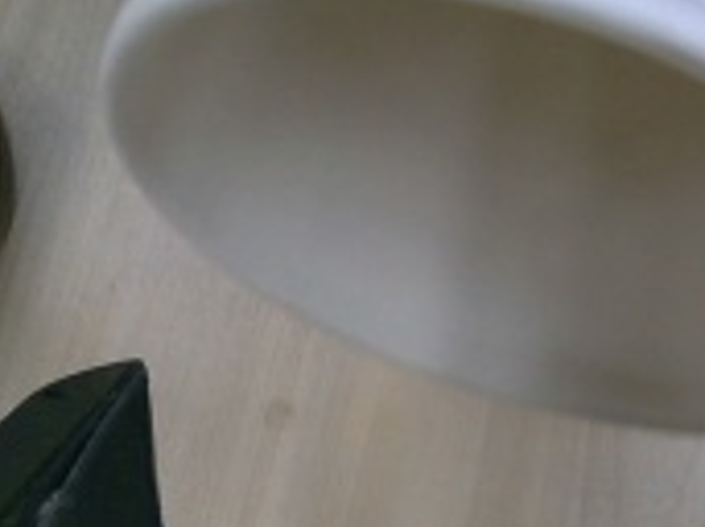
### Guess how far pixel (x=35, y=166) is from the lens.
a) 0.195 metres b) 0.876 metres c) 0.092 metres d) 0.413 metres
a

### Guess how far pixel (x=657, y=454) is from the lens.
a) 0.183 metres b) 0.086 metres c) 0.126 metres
a

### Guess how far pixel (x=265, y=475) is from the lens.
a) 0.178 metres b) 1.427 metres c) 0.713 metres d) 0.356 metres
a

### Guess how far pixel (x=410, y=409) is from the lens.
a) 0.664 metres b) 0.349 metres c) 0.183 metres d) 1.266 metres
c

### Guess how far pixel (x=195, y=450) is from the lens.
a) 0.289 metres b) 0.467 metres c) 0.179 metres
c

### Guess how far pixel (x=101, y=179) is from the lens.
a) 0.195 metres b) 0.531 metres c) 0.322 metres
a

